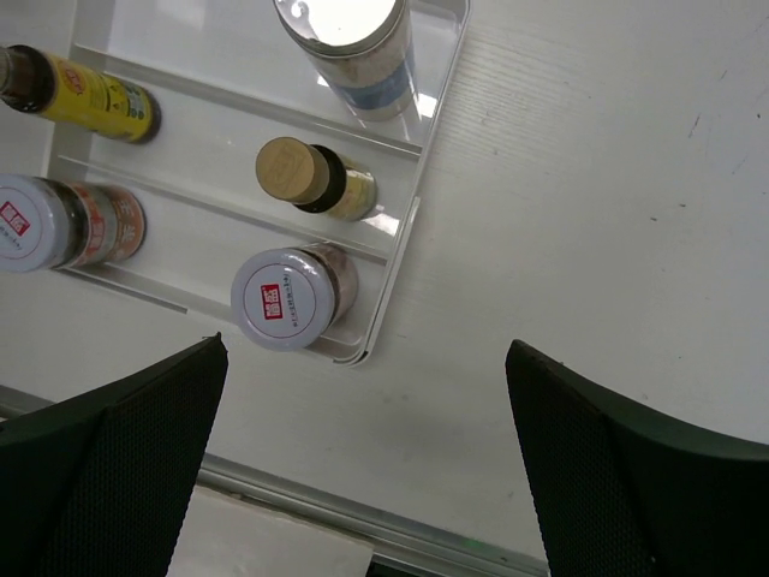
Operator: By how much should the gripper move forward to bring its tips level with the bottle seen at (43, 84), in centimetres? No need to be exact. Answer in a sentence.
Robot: To be level with the bottle seen at (43, 84), the gripper must still advance 18 cm.
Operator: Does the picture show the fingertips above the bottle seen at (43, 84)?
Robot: No.
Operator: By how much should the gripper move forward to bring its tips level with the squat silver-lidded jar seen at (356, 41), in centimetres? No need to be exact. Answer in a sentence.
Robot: To be level with the squat silver-lidded jar seen at (356, 41), the gripper must still advance 13 cm.
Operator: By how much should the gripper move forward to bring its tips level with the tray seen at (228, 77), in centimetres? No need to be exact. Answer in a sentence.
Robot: To be level with the tray seen at (228, 77), the gripper must still advance 27 cm.
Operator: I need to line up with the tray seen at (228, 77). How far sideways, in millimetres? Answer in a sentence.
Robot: With respect to the gripper tips, the lateral displacement of the tray seen at (228, 77) is 114 mm to the left.
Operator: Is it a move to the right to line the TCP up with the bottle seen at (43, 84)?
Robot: no
